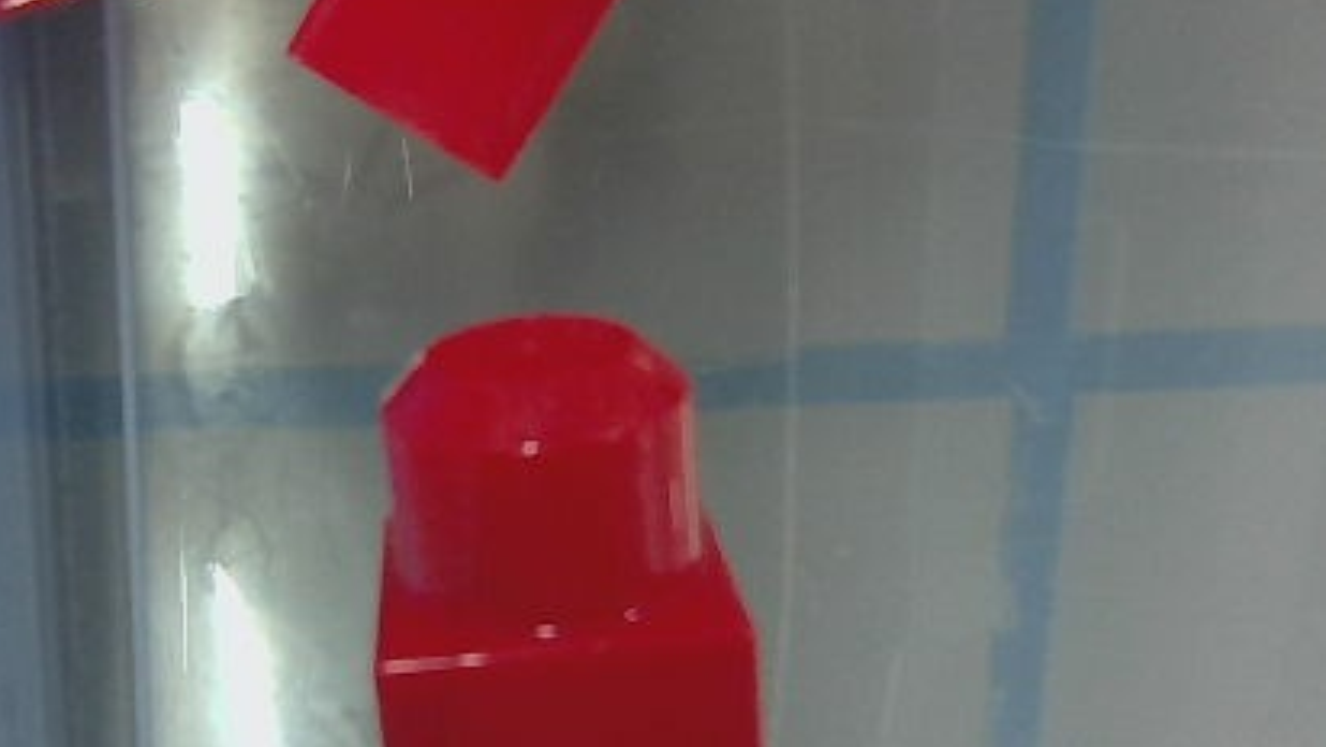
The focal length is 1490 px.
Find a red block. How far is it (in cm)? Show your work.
Pixel: (568, 652)
Endpoints: (381, 695), (754, 675)
Span in pixels = √((754 − 381)² + (695 − 675)²) = 374 px
Actual span ≈ 3.0 cm
Distance from the camera = focal length × actual span / span in pixels = 1490 × 3.0 / 374 = 12.0 cm
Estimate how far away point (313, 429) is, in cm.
23.4
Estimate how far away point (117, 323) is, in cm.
22.7
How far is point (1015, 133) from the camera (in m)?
0.224
